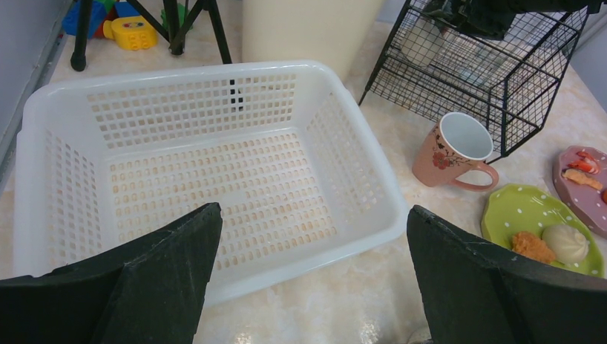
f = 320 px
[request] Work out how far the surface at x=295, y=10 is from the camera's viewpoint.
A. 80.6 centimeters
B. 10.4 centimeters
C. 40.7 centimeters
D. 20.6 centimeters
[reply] C
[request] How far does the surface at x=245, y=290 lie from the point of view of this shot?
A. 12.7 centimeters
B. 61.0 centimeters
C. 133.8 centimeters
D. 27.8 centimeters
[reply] D
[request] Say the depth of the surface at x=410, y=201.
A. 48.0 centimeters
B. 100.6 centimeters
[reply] A
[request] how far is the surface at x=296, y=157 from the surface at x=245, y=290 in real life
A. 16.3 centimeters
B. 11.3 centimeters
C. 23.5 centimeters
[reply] C
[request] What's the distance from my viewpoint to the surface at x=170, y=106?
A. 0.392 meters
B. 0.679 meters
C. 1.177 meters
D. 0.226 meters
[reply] A
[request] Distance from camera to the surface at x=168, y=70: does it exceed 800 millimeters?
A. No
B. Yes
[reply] A
